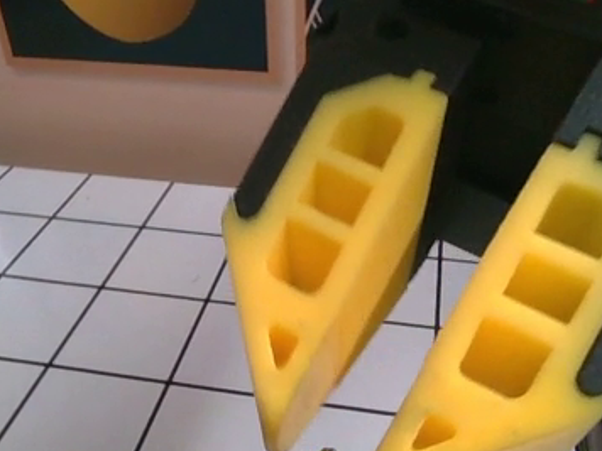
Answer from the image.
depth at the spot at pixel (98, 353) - 53.4 cm
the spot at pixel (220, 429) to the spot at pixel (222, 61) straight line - 43.1 cm
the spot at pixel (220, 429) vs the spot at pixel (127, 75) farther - the spot at pixel (127, 75)
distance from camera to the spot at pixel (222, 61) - 74.9 cm
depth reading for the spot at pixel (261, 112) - 76.9 cm
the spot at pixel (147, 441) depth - 46.0 cm
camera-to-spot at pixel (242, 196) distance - 11.4 cm
